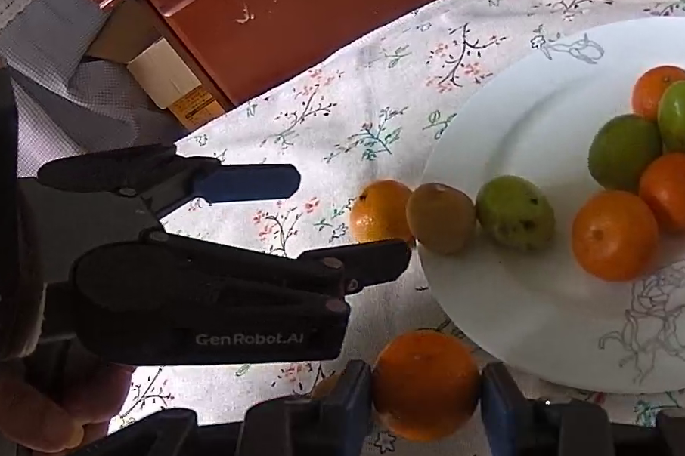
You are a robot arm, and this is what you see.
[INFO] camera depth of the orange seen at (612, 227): 188 millimetres
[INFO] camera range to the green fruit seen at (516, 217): 214 millimetres
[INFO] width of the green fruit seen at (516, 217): 31 millimetres
